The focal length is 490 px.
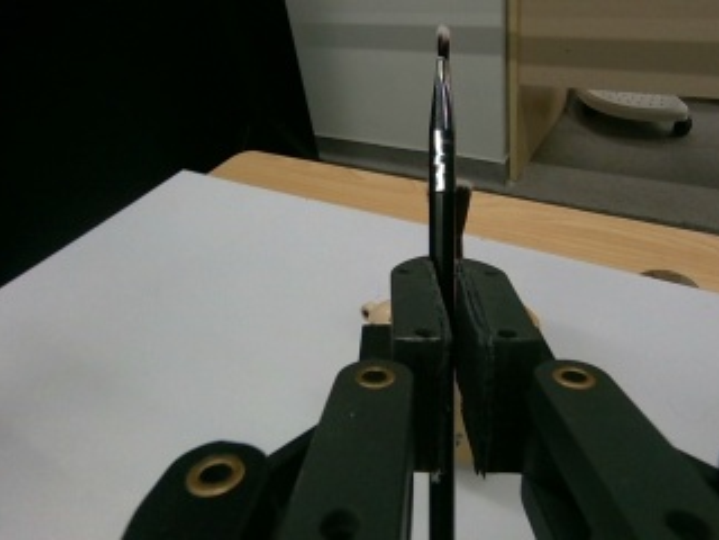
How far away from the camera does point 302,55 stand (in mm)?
1706

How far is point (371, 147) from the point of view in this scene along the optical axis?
1798 millimetres

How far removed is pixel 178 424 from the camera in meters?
0.334

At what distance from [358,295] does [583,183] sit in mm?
1374

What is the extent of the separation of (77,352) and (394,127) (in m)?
1.441

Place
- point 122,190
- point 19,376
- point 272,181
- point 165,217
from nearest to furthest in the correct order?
point 19,376, point 165,217, point 272,181, point 122,190

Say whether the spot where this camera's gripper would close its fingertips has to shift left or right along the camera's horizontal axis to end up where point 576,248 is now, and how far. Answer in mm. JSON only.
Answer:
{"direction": "right", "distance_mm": 172}

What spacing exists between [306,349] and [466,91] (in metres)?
1.305

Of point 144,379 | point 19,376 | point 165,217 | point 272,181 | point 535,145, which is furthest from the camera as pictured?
point 535,145

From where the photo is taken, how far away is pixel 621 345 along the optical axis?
307 millimetres

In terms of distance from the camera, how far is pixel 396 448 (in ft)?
0.185

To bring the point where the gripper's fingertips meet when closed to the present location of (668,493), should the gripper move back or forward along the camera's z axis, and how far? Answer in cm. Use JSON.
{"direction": "back", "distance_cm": 6.5}

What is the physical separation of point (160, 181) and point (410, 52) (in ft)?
2.755

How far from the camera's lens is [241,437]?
315 millimetres

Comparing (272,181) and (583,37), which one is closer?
(272,181)

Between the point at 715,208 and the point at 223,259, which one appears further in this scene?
the point at 715,208

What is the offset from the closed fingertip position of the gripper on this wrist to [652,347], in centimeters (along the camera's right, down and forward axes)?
(17.2, 4.4, 19.0)

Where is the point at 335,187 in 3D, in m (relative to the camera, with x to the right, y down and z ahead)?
(-0.026, -0.094, 0.567)

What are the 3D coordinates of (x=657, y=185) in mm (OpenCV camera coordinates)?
(929, -263, 1442)

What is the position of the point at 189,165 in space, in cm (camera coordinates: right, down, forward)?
(-51.5, -32.1, 154.5)

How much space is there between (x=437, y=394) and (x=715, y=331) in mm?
315

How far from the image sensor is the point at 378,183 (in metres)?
0.559

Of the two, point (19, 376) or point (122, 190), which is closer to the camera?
point (19, 376)

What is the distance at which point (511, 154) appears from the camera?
4.986 feet

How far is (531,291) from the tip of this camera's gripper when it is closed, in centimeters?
27.2

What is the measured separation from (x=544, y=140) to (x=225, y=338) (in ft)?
5.523

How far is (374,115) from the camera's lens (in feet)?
5.592
